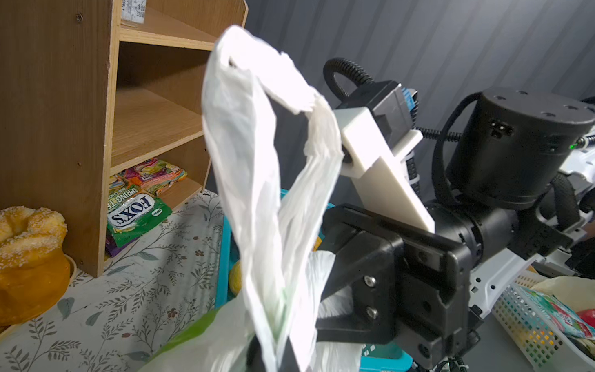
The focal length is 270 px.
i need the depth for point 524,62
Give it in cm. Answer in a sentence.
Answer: The photo places point 524,62 at a depth of 60.4 cm.
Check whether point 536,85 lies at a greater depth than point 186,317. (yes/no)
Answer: Yes.
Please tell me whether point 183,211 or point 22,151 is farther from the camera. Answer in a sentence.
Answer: Of point 183,211 and point 22,151, the one with the larger depth is point 183,211.
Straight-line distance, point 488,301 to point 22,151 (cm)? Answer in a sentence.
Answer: The straight-line distance between point 488,301 and point 22,151 is 66.1 cm.
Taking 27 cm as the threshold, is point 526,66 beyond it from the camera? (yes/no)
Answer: Yes.
